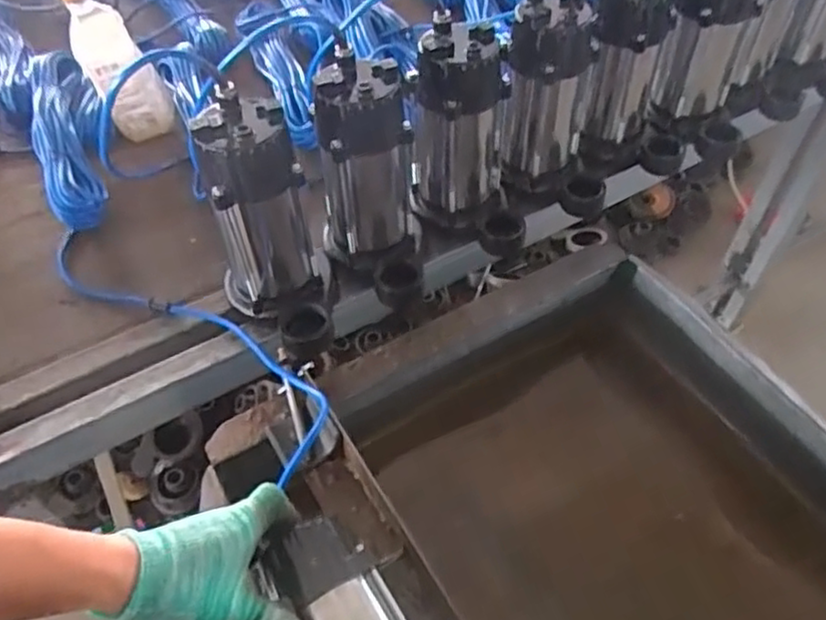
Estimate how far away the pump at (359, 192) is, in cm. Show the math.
Edge pixels: (361, 59), (382, 303)
Actual size ≈ 26.2 cm
Size in the image = √((382 - 361)² + (303 - 59)²) = 245 px
Focal length ≈ 680 px
Depth = focal length · actual size / size in the image = 680 · 26.2 / 245 = 72.7 cm
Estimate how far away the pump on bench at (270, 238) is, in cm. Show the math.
Edge pixels: (230, 81), (292, 358)
Actual size ≈ 28.6 cm
Size in the image = √((292 - 230)² + (358 - 81)²) = 284 px
Depth = focal length · actual size / size in the image = 680 · 28.6 / 284 = 68.5 cm
